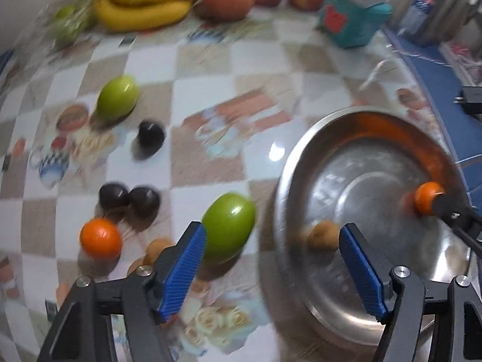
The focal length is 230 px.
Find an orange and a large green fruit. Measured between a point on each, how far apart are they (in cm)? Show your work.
Orange: at (428, 197), depth ≈ 19.4 cm
Large green fruit: at (228, 227), depth ≈ 14.7 cm
Offset across the image ≈ 19.1 cm
Depth offset = 19.4 - 14.7 = 4.7 cm
Distance = √(offset across the image² + depth offset²) = √(19.1² + 4.7²) = 19.7 cm
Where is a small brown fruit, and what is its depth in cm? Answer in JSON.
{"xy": [323, 236], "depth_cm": 17.1}
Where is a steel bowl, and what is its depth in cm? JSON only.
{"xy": [297, 170], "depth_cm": 17.6}
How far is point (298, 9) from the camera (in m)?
0.33
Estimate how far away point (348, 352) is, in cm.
14.6
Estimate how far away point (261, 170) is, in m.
0.20
